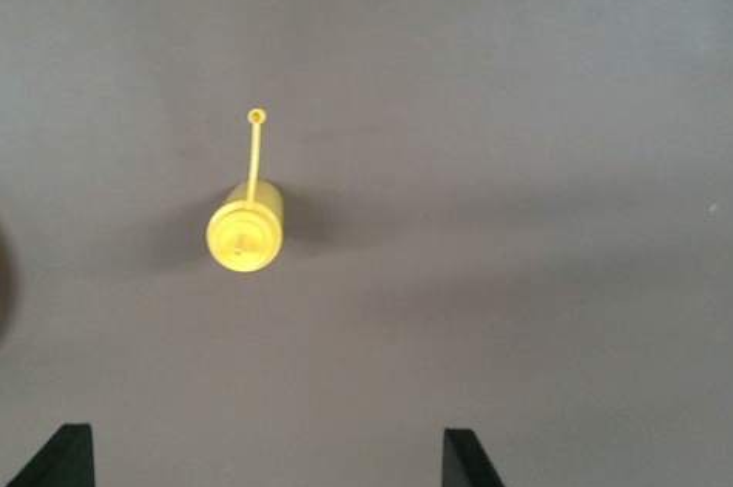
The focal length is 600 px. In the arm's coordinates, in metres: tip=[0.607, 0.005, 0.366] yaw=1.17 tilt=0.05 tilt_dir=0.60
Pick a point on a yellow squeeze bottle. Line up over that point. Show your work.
Yellow squeeze bottle: pixel (244, 236)
Going straight down, the gripper lands at: (278, 233)
Gap right in the image ≈ -0.019 m
Gap up in the image ≈ 0.022 m
Image right, in the arm's axes = (cos(yaw), sin(yaw)) = (cos(1.17), sin(1.17)) = (0.390, 0.921)
Image up, in the arm's axes = (-sin(yaw), cos(yaw)) = (-0.921, 0.390)
Move = gap right × image right + gap up × image up = -0.019 × (0.390, 0.921) + 0.022 × (-0.921, 0.390) = (-0.028, -0.009) m
Goal = tip + move = (0.607, 0.005) + (-0.028, -0.009) = (0.579, -0.004) m
Length of the move = √((-0.028)² + (-0.009)²) = 0.029 m
Lined up before the move (within 0.02 m)? 0.029 ≥ 0.02, so no
